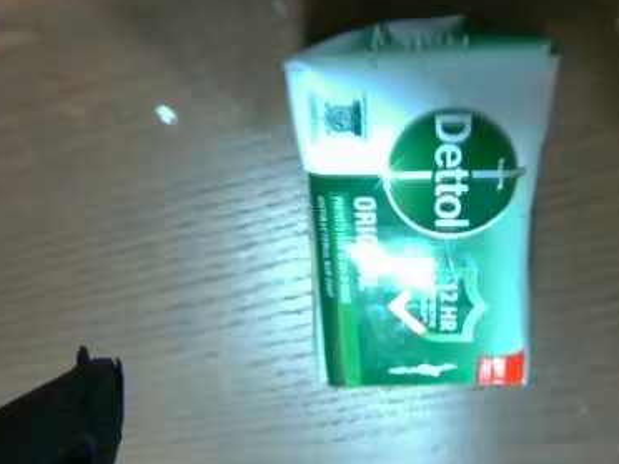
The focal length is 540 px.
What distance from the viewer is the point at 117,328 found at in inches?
7.01

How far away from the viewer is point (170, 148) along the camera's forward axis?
0.490 ft

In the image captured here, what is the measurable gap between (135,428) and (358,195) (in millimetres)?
130

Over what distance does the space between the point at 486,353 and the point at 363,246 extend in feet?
0.137

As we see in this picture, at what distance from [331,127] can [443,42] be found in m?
0.028

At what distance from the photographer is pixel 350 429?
7.21 inches

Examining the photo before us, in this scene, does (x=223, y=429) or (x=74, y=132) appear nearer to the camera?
(x=74, y=132)

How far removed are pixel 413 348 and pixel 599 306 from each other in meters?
0.063

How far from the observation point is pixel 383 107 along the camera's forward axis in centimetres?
10.6

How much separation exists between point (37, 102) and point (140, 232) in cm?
4.3

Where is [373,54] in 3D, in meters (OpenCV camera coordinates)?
(0.013, -0.035, 0.105)

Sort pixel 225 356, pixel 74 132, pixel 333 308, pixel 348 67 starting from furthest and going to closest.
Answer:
pixel 225 356 > pixel 74 132 > pixel 333 308 > pixel 348 67

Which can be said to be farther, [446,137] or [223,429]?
[223,429]

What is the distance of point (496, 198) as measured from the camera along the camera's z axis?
0.109 metres

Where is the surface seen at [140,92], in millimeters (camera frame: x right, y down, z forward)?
(-43, -36, 144)

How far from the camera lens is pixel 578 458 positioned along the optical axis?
0.176m

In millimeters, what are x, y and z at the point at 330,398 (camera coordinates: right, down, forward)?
(7, 54, 179)

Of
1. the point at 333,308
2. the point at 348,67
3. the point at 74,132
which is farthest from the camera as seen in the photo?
the point at 74,132

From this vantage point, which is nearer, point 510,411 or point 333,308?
point 333,308

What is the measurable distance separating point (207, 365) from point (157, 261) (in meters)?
0.039

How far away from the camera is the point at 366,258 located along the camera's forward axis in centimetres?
12.1

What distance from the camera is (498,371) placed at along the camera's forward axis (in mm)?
132

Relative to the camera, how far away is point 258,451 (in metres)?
0.193
